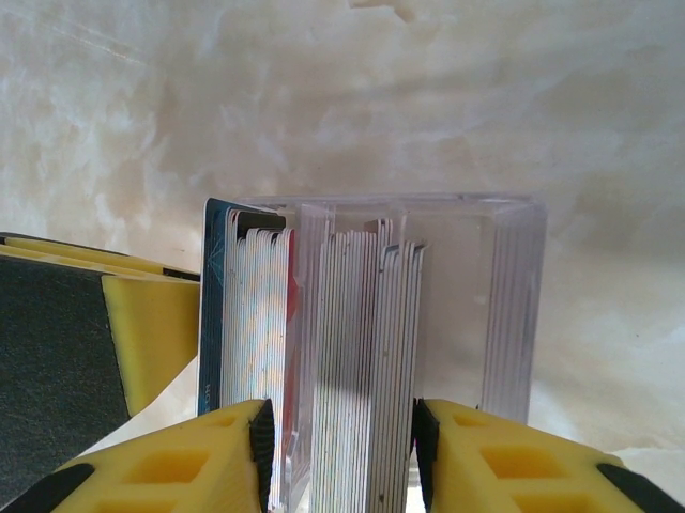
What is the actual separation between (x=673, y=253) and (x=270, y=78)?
6.58 inches

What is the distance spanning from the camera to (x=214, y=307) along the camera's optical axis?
0.413 ft

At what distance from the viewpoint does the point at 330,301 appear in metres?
0.103

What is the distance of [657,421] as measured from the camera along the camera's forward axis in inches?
4.88

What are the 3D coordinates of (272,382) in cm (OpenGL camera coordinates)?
(-2.1, -3.6, -12.4)

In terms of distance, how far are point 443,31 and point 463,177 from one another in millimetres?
54

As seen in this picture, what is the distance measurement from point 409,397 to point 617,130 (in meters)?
0.103

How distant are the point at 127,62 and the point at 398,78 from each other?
0.173 metres

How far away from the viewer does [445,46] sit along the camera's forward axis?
0.493ft

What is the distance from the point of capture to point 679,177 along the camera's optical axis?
0.119m

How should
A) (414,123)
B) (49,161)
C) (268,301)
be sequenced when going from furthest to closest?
1. (49,161)
2. (414,123)
3. (268,301)

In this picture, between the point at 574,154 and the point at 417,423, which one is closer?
the point at 417,423

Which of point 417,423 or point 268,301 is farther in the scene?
point 268,301

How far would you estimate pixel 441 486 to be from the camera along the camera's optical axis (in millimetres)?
74

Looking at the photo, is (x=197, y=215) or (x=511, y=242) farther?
(x=197, y=215)

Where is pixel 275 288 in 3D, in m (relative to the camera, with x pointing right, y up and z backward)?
(-0.019, -0.008, -0.122)

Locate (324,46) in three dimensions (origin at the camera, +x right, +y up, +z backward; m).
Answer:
(-0.007, 0.090, -0.175)

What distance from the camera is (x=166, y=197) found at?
229 mm

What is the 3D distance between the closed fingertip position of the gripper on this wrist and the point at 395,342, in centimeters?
2.0

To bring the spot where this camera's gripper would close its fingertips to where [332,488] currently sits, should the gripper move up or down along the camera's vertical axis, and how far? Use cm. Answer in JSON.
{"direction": "down", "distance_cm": 2.3}

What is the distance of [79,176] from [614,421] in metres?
0.310

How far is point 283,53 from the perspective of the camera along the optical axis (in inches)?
7.33

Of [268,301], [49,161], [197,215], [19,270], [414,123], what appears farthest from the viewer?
[49,161]

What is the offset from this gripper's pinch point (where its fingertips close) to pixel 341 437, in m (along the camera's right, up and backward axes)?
(-0.001, -0.008, -0.010)

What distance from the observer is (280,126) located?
189 mm

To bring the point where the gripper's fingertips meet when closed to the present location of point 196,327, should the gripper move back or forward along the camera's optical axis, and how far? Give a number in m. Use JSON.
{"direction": "forward", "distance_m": 0.030}
